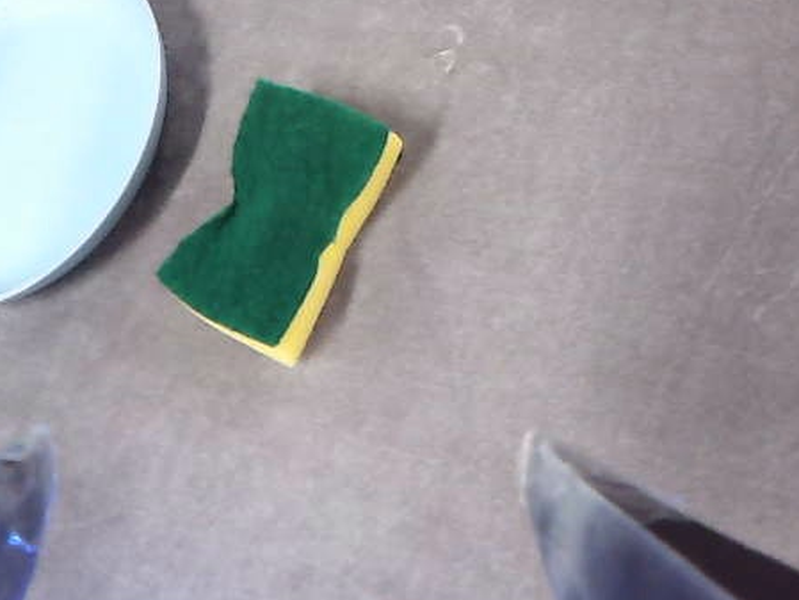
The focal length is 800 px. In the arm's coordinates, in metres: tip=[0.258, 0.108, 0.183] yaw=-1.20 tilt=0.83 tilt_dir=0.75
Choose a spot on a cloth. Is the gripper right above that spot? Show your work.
Cloth: at (282, 219)
Where the gripper would land: (470, 549)
Gap right in the image ≈ -0.059 m
Gap up in the image ≈ 0.123 m
Image right, in the arm's axes = (cos(yaw), sin(yaw)) = (cos(-1.20), sin(-1.20)) = (0.362, -0.932)
Image up, in the arm's axes = (-sin(yaw), cos(yaw)) = (0.932, 0.362)
Move = gap right × image right + gap up × image up = -0.059 × (0.362, -0.932) + 0.123 × (0.932, 0.362) = (0.093, 0.100) m
Goal = tip + move = (0.258, 0.108) + (0.093, 0.100) = (0.351, 0.208) m
Distance to move = √(0.093² + 0.100²) = 0.137 m
Lined up (within 0.02 m)? 0.137 ≥ 0.02, so no
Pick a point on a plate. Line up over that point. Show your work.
Plate: at (8, 123)
Where the gripper would land: (470, 549)
Gap right in the image ≈ -0.232 m
Gap up in the image ≈ 0.224 m
Image right, in the arm's axes = (cos(yaw), sin(yaw)) = (cos(-1.20), sin(-1.20)) = (0.362, -0.932)
Image up, in the arm's axes = (-sin(yaw), cos(yaw)) = (0.932, 0.362)
Move = gap right × image right + gap up × image up = -0.232 × (0.362, -0.932) + 0.224 × (0.932, 0.362) = (0.125, 0.297) m
Goal = tip + move = (0.258, 0.108) + (0.125, 0.297) = (0.383, 0.405) m
Distance to move = √(0.125² + 0.297²) = 0.322 m
Lined up already (within 0.02 m)? 0.322 ≥ 0.02, so no
